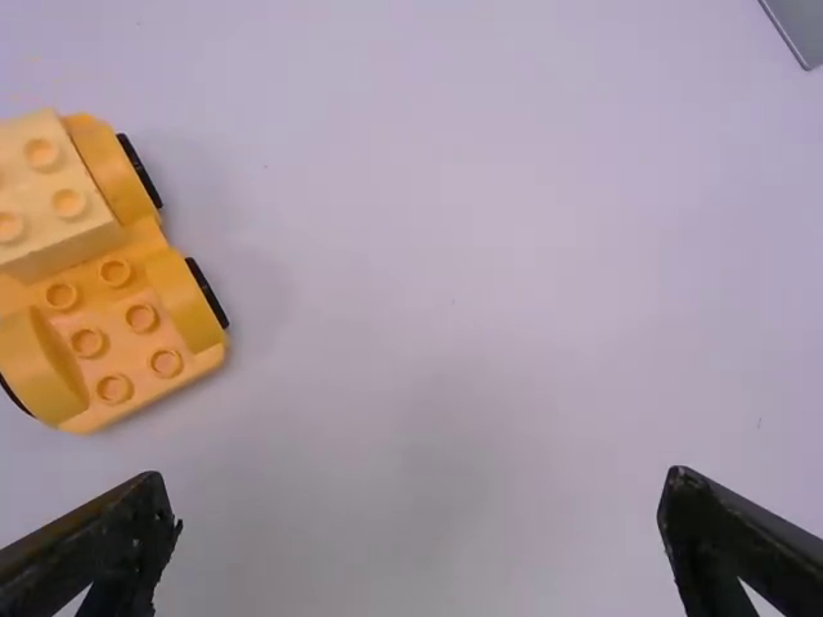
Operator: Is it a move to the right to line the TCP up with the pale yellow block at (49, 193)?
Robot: Nope.
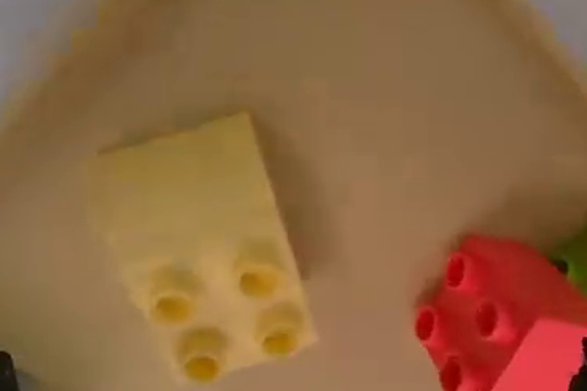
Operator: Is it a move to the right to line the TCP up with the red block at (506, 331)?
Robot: Yep.
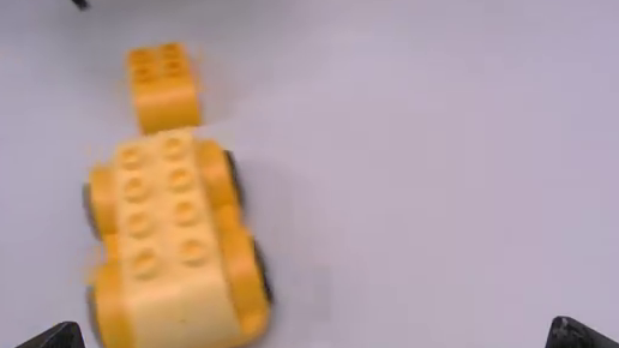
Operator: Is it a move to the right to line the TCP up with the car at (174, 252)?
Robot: Nope.
